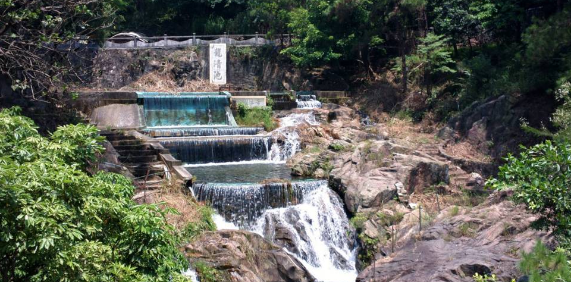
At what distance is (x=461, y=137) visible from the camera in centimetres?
1824

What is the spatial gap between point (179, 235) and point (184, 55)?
1914cm

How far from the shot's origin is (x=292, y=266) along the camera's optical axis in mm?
11456

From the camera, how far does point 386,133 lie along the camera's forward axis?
20.5 metres

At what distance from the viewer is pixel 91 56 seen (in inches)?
1101

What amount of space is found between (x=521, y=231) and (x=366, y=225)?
4019 mm

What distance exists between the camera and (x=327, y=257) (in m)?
12.6

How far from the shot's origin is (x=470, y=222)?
1018 cm

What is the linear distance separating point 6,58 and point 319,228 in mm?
7941

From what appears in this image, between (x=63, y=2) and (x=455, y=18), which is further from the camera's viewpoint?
(x=455, y=18)

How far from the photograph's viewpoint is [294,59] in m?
26.4

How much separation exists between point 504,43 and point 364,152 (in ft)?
35.8

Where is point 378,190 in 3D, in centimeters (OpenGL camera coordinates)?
(224, -118, -1333)

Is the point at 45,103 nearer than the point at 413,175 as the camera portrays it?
No

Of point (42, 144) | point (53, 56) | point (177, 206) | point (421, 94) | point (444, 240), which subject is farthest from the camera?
point (421, 94)

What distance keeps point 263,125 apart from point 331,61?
811 centimetres

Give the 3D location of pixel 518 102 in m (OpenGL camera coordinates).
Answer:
(7.21, 1.21, -17.13)

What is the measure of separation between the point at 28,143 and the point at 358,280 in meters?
5.77

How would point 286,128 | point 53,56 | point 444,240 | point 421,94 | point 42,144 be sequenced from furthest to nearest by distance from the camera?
point 421,94, point 286,128, point 53,56, point 444,240, point 42,144

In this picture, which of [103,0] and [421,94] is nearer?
[103,0]

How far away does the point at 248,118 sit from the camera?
22.2 metres

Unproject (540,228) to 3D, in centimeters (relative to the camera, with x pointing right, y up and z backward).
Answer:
(291, -99, -633)

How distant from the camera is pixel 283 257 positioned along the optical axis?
38.0 feet
